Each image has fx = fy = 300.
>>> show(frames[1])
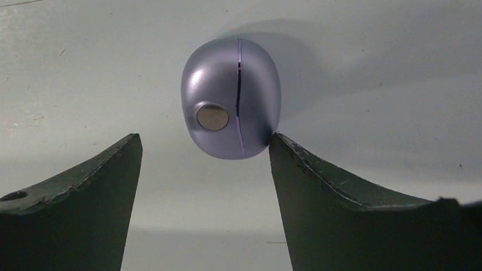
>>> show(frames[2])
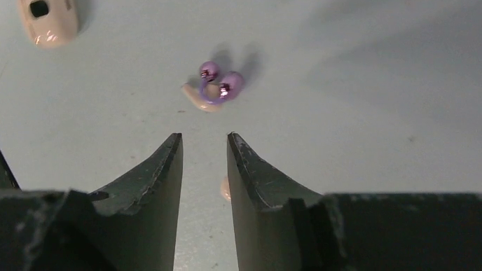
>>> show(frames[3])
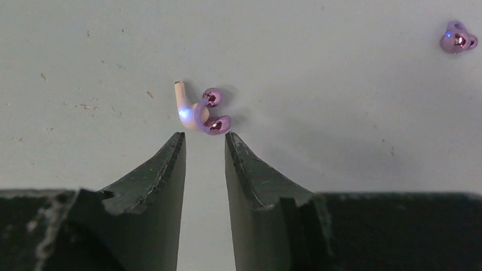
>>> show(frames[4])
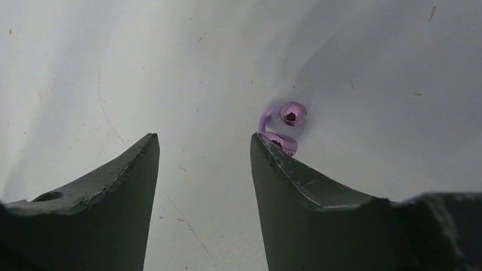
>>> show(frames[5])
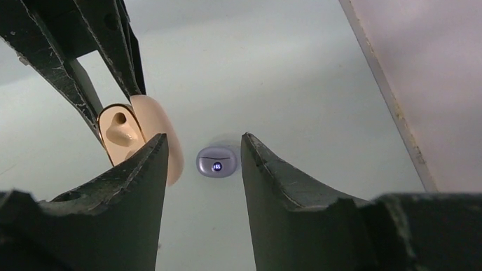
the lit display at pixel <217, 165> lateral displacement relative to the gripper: Right by 1.8 centimetres
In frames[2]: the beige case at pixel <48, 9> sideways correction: Left by 11.1 centimetres
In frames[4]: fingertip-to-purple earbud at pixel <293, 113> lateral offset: Right by 4.5 centimetres
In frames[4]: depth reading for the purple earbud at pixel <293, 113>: 15.4 centimetres
